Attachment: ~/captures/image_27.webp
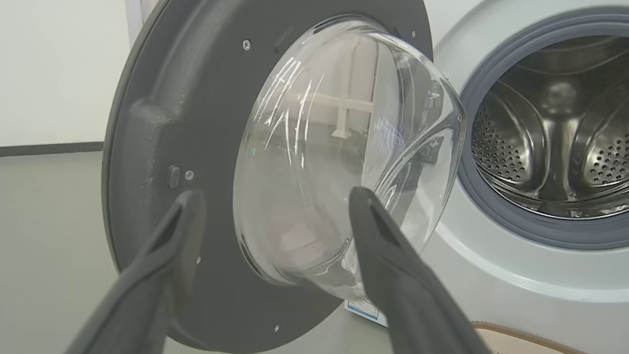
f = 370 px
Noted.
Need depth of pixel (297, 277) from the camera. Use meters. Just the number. 0.364
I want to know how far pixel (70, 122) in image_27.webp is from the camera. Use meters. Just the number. 1.599
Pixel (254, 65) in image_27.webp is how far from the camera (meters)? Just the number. 0.292
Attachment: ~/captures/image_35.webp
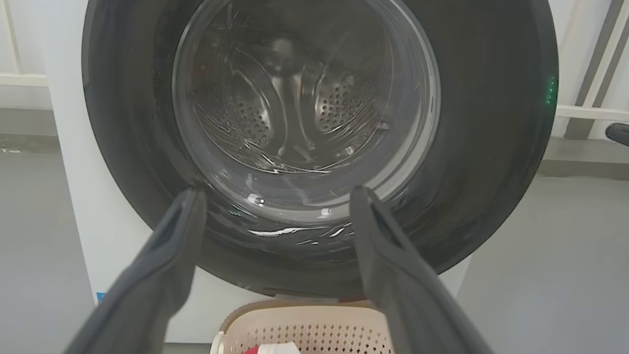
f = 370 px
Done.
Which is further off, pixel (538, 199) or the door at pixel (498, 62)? pixel (538, 199)
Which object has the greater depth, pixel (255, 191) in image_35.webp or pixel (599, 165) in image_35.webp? pixel (599, 165) in image_35.webp
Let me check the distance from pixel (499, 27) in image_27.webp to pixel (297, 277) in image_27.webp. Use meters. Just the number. 0.459
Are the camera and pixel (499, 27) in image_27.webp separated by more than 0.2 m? Yep.
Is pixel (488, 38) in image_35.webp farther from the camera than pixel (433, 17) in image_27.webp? Nope.
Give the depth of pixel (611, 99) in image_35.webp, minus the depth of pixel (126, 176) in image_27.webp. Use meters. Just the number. 1.496
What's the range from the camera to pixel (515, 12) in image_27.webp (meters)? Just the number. 0.536
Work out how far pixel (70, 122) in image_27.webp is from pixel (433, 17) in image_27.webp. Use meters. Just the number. 1.659
